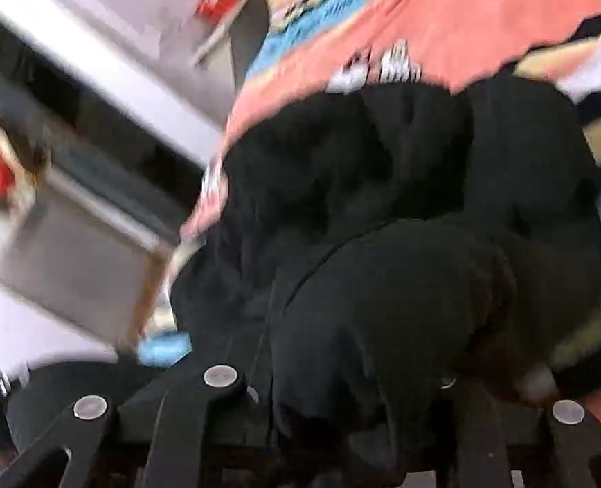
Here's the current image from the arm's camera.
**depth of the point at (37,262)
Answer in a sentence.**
From where the picture was taken, the point at (37,262) is about 211.3cm away.

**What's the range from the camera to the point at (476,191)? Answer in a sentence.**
The point at (476,191) has a depth from the camera of 29.1cm.

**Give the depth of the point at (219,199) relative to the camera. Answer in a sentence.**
Measured from the camera, the point at (219,199) is 89.8cm away.

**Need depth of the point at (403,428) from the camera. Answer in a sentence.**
The distance from the camera to the point at (403,428) comes out to 7.5cm.

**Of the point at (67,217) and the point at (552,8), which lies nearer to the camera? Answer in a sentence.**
From the camera's viewpoint, the closer of the point at (67,217) and the point at (552,8) is the point at (552,8).

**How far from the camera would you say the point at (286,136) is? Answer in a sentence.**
The camera sees the point at (286,136) at a depth of 37.6cm.

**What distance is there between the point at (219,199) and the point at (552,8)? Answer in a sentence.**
The distance from the point at (219,199) to the point at (552,8) is 72.1cm.

